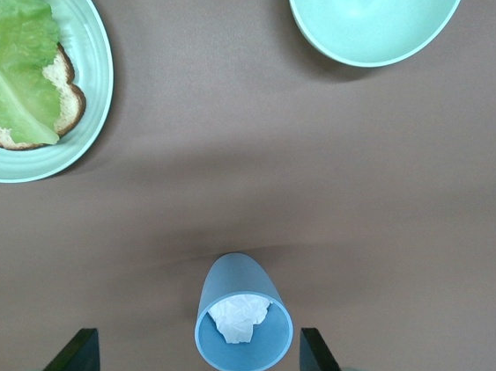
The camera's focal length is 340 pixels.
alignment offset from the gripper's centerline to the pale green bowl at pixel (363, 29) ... Right: 13.3 cm; up: 20.5 cm
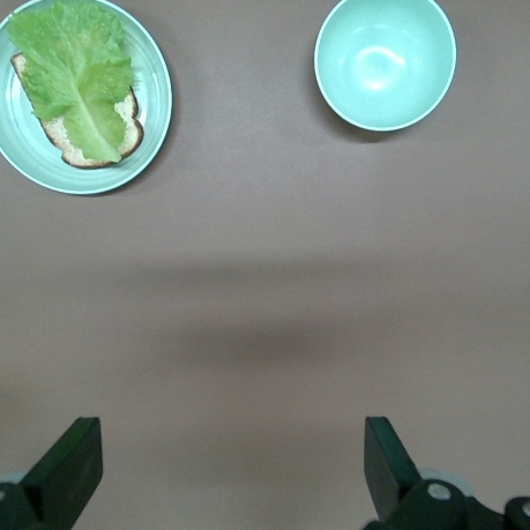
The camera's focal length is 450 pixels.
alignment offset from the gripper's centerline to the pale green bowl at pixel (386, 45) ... Right: 13.8 cm; up: 25.4 cm
